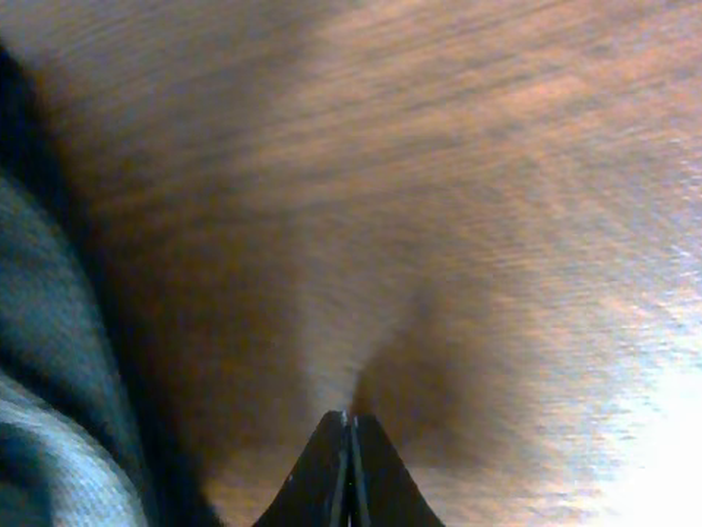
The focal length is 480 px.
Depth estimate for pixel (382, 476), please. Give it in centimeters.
6.6
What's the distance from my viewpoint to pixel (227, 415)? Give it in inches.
4.4
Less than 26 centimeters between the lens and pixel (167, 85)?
Yes.
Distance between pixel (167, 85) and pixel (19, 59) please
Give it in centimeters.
4.6
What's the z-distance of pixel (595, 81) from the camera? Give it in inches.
3.2
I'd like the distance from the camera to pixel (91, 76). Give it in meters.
0.114
